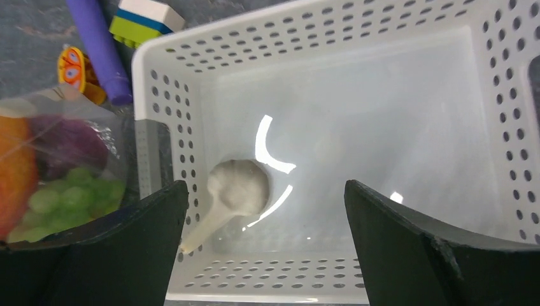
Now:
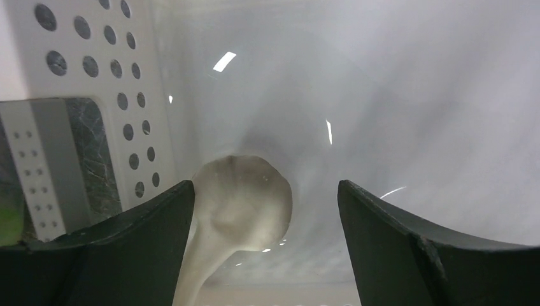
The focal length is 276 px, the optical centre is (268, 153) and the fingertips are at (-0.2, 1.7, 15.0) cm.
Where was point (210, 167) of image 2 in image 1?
[219, 165]
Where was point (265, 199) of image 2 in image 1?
[251, 184]
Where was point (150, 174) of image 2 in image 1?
[190, 169]
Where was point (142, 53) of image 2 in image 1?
[192, 108]
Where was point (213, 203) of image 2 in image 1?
[219, 185]
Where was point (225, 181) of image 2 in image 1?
[227, 172]
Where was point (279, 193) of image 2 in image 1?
[259, 181]
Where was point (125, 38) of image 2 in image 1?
[185, 100]
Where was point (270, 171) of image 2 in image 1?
[254, 167]
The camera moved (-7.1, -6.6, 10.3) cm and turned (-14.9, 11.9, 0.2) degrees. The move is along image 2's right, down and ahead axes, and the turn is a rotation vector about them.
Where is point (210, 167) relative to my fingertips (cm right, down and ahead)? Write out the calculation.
Match in image 1: (219, 165)
Lens distortion: small
Corrected for the turn = (219, 165) rotated by (14.9, -11.9, -0.2) degrees = (154, 91)
Disparity in y = 91 − 167 = -76 px
Pixels from centre = 91 − 153 = -62 px
Depth = (focal length × move down − pixels from centre × move ahead) / disparity = (276 × (-6.6) − (-62) × 10.3) / (-76) = (-1821.6 − (-638.6)) / (-76) = -1183 / (-76) = 15.6 cm
Right of the camera = (x − centre x) × depth / focal length = (210 − 268) × 15.6 / 276 = -3.3 cm
Down from the camera = (y − centre y) × depth / focal length = (167 − 153) × 15.6 / 276 = 0.8 cm
Offset = (right, down, depth) − fingertips = (-3.3, 0.8, 15.6) − (-0.2, 1.7, 15.0) = (-3.1, -0.9, 0.6) cm
Between the fingers? maybe
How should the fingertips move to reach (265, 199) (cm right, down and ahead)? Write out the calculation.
Match in image 1: (251, 184)
Lens distortion: small
Corrected for the turn = (251, 184) rotated by (14.9, -11.9, -0.2) degrees = (191, 112)
Disparity in y = 112 − 199 = -87 px
Pixels from centre = 112 − 153 = -41 px
Depth = (focal length × move down − pixels from centre × move ahead) / disparity = (276 × (-6.6) − (-41) × 10.3) / (-87) = (-1821.6 − (-422.3)) / (-87) = -1399.3 / (-87) = 16.1 cm
Right of the camera = (x − centre x) × depth / focal length = (265 − 268) × 16.1 / 276 = -0.2 cm
Down from the camera = (y − centre y) × depth / focal length = (199 − 153) × 16.1 / 276 = 2.7 cm
Offset = (right, down, depth) − fingertips = (-0.2, 2.7, 16.1) − (-0.2, 1.7, 15.0) = (0.0, 1.0, 1.1) cm
Between the fingers? maybe
